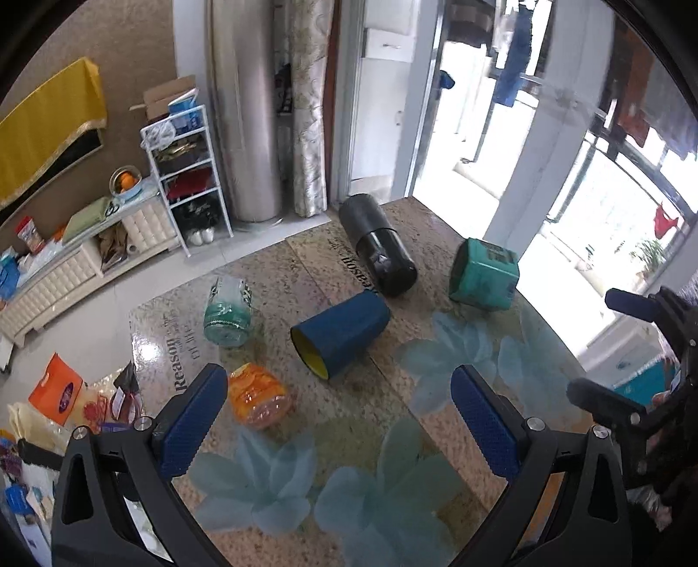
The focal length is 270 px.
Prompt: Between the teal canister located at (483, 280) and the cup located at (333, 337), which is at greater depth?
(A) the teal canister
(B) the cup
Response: (A) the teal canister

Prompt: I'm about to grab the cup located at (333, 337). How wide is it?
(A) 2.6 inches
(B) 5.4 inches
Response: (A) 2.6 inches

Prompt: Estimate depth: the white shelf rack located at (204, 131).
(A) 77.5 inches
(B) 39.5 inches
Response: (B) 39.5 inches

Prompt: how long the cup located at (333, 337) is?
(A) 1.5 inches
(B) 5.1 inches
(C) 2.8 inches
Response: (B) 5.1 inches

